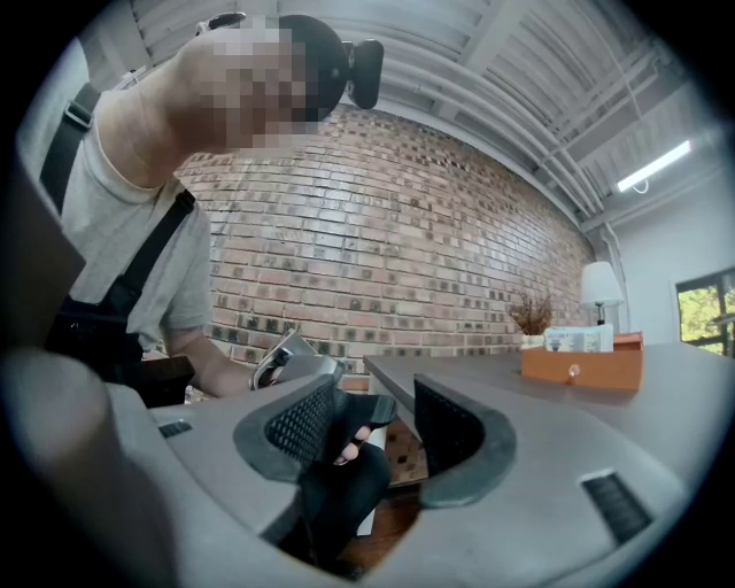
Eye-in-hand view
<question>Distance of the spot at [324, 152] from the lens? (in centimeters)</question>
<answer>About 72.7 cm</answer>
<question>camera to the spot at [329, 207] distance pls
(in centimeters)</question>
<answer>About 67.6 cm</answer>
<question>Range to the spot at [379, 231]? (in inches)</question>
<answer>About 27.6 in</answer>
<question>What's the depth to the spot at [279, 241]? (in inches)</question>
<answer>About 24.1 in</answer>
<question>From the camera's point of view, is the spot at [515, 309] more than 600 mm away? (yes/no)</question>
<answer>Yes</answer>
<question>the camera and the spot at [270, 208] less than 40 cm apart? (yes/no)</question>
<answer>No</answer>
